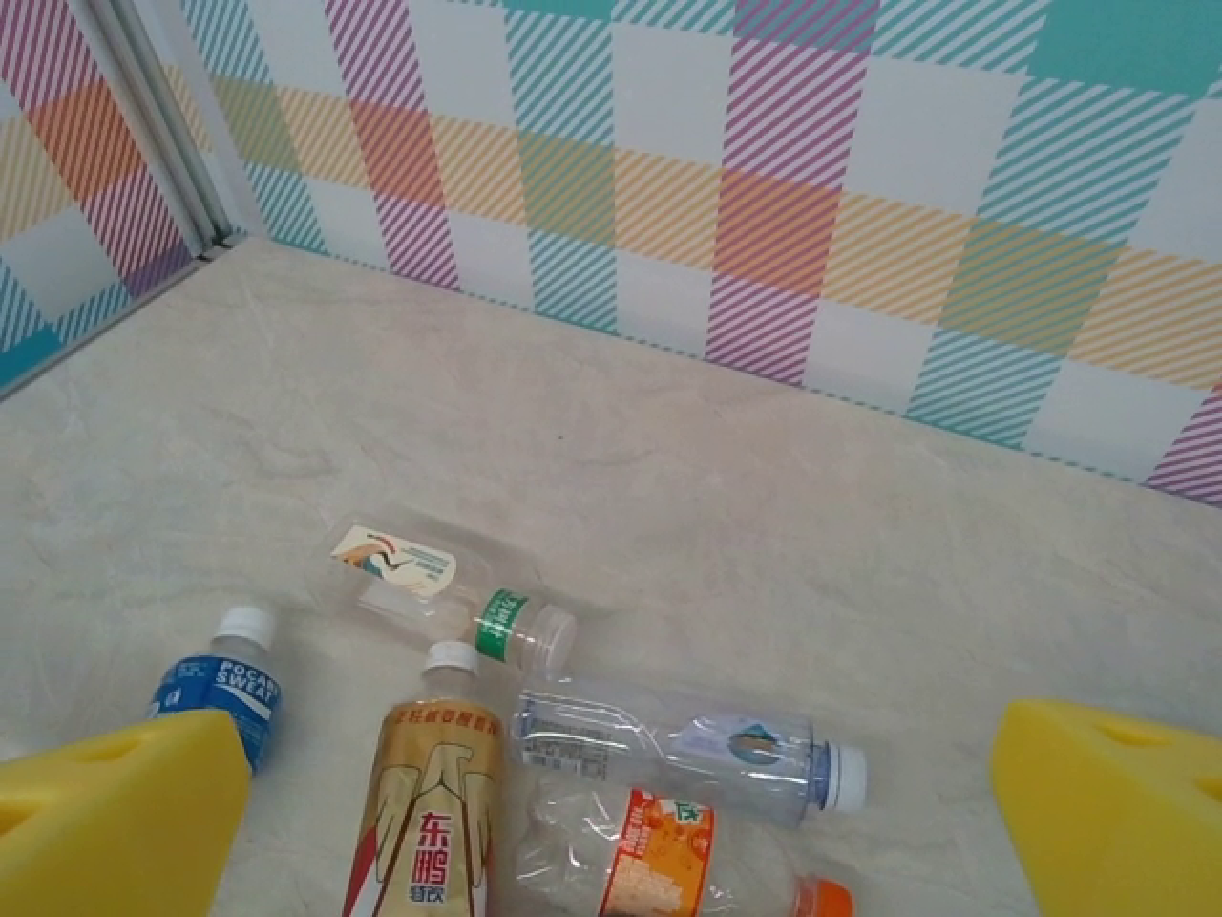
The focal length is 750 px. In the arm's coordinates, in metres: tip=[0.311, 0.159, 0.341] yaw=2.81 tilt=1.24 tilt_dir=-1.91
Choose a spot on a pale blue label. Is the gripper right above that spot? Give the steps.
Pale blue label: at (688, 736)
Spot straight below the gripper: below the image
Error right in the image ≈ 0.040 m
Error up in the image ≈ 0.135 m
Image right, in the arm's axes = (cos(yaw), sin(yaw)) = (cos(2.81), sin(2.81)) = (-0.946, 0.326)
Image up, in the arm's axes = (-sin(yaw), cos(yaw)) = (-0.326, -0.946)
Move = error right * image right + error up * image up = 0.040 * (-0.946, 0.326) + 0.135 * (-0.326, -0.946) = (-0.082, -0.115) m
New position = tip + move = (0.311, 0.159) + (-0.082, -0.115) = (0.229, 0.044) m
Distance to move = sqrt((-0.082)^2 + (-0.115)^2) = 0.141 m
Lined up (within 0.02 m)? 0.141 >= 0.02, so no
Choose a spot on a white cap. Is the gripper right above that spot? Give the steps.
White cap: at (249, 625)
Spot straight below the gripper: below the image
Error right in the image ≈ -0.210 m
Error up in the image ≈ 0.197 m
Image right, in the arm's axes = (cos(yaw), sin(yaw)) = (cos(2.81), sin(2.81)) = (-0.946, 0.326)
Image up, in the arm's axes = (-sin(yaw), cos(yaw)) = (-0.326, -0.946)
Move = error right * image right + error up * image up = -0.210 * (-0.946, 0.326) + 0.197 * (-0.326, -0.946) = (0.134, -0.255) m
New position = tip + move = (0.311, 0.159) + (0.134, -0.255) = (0.445, -0.096) m
Distance to move = sqrt(0.134^2 + (-0.255)^2) = 0.288 m
Lined up (within 0.02 m)? 0.288 >= 0.02, so no
